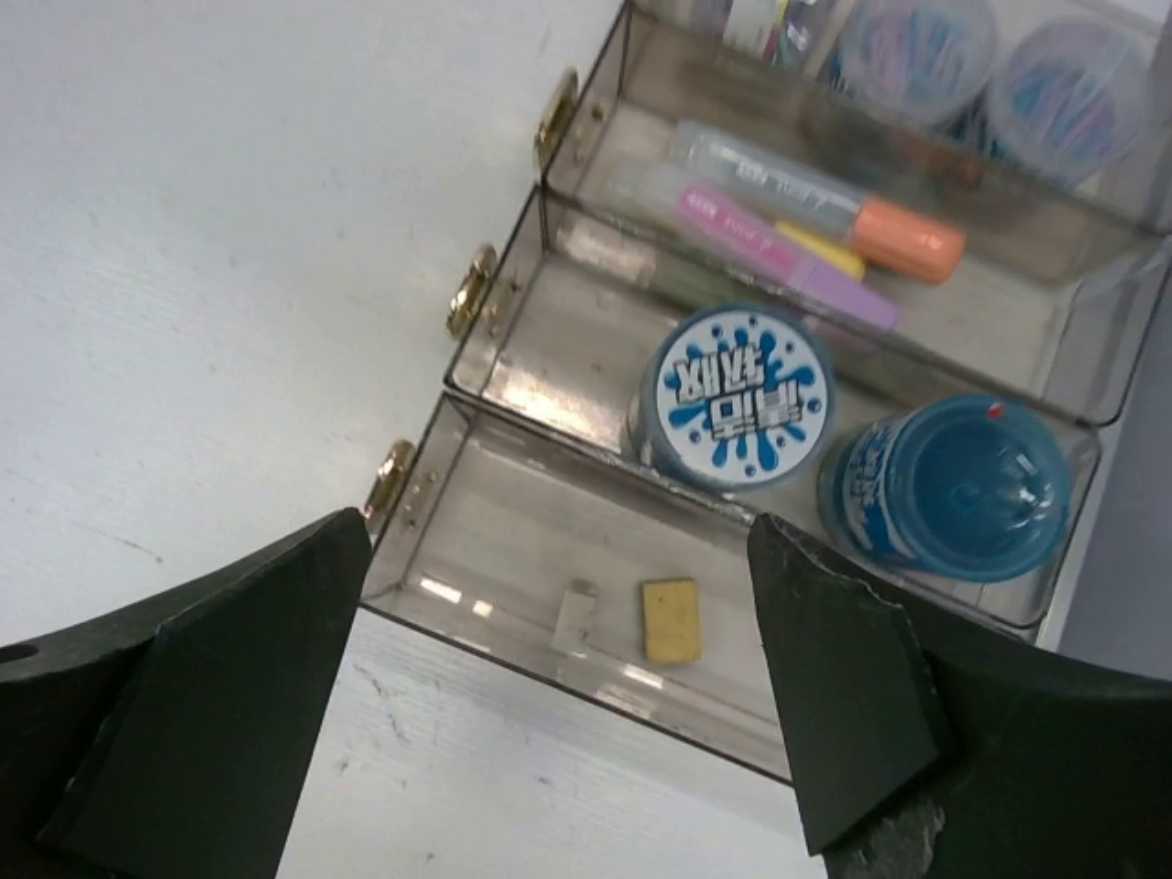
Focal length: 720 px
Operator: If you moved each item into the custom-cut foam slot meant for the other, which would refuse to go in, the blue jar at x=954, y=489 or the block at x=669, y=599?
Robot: The blue jar.
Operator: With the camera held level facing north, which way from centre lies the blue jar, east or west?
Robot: East.
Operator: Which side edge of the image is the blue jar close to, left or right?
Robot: Right.
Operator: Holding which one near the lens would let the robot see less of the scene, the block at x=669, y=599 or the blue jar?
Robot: The blue jar.
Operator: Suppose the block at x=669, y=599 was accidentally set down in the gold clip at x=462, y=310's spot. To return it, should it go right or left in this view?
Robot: Right.
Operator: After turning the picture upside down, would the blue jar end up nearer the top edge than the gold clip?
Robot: Yes.
